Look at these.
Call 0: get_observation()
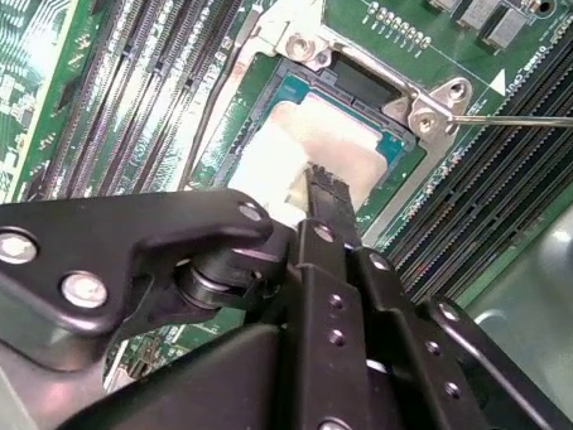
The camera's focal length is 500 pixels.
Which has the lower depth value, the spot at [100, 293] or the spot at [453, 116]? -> the spot at [100, 293]
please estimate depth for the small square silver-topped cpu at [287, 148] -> 16.2 cm
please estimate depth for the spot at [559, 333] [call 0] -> 16.4 cm
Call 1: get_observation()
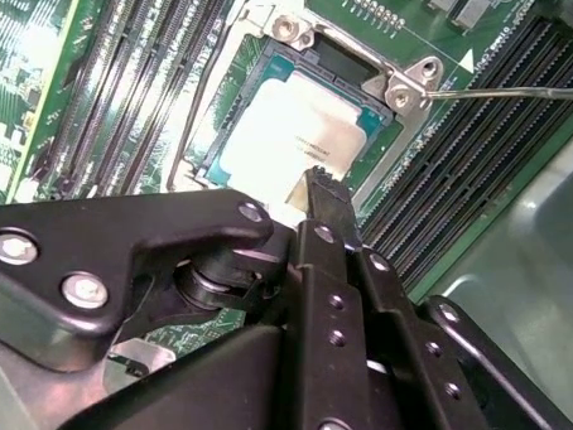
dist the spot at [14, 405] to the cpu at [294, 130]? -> 13.2 cm
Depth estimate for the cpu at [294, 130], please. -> 17.8 cm
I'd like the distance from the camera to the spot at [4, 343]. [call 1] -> 6.9 cm
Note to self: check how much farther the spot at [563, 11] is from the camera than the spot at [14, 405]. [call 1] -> 8.6 cm
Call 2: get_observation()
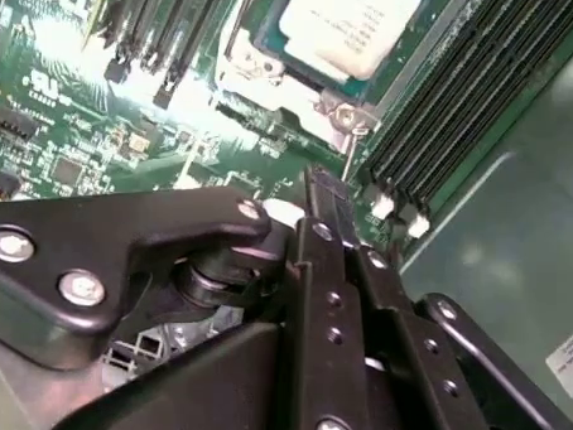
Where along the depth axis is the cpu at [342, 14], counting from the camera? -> 19.2 cm
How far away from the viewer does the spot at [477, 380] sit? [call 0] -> 10.9 cm
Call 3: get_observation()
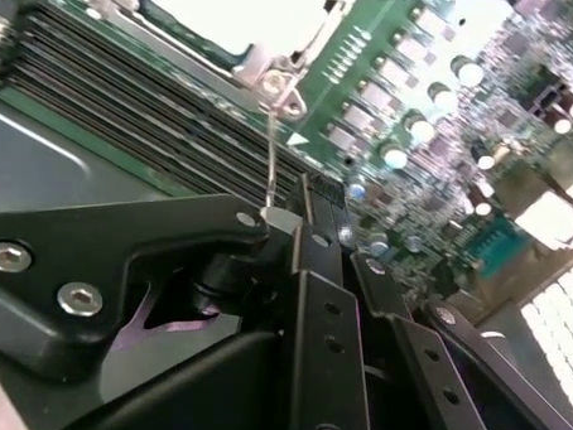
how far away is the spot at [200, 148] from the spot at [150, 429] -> 15.5 cm
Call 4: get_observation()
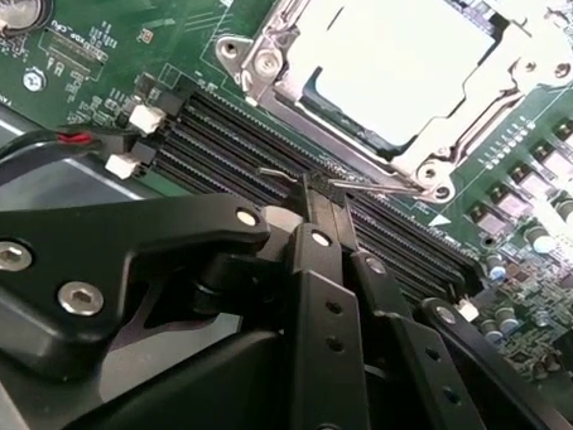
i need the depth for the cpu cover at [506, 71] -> 16.5 cm
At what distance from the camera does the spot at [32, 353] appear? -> 6.8 cm
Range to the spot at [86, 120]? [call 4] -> 18.2 cm
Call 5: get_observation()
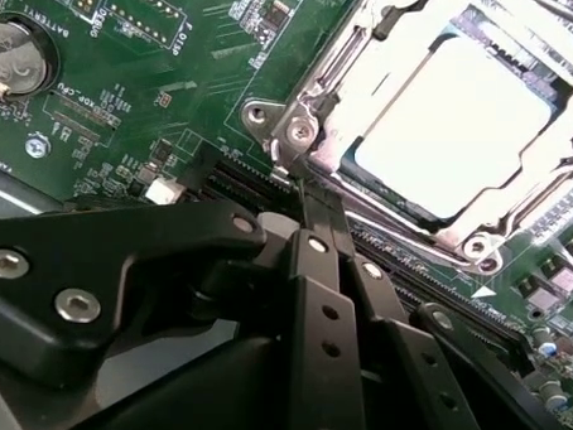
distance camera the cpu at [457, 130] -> 14.2 cm
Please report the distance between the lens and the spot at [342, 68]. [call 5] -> 13.6 cm
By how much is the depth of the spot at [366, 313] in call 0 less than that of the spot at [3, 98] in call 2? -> 9.4 cm
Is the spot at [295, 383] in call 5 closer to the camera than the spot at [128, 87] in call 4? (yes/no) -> yes
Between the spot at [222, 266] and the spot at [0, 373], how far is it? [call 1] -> 5.3 cm
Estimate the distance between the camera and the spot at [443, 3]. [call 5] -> 12.7 cm
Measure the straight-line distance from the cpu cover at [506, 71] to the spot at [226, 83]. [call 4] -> 9.2 cm
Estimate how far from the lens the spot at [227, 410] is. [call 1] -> 6.9 cm
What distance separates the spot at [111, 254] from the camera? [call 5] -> 8.5 cm
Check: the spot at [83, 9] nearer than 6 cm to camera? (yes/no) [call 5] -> no
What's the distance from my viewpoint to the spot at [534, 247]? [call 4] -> 19.5 cm
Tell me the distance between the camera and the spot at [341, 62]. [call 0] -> 15.4 cm
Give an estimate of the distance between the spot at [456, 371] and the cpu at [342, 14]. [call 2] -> 14.4 cm
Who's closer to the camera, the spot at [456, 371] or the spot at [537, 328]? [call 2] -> the spot at [456, 371]
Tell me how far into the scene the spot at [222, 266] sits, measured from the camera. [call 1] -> 11.2 cm
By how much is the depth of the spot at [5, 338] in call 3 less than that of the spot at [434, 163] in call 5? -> 7.9 cm
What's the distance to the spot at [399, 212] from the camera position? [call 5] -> 16.0 cm
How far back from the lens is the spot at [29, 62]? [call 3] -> 18.6 cm
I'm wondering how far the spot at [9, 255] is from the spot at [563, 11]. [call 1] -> 15.9 cm
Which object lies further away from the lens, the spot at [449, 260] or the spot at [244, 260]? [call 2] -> the spot at [449, 260]
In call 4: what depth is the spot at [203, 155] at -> 18.2 cm
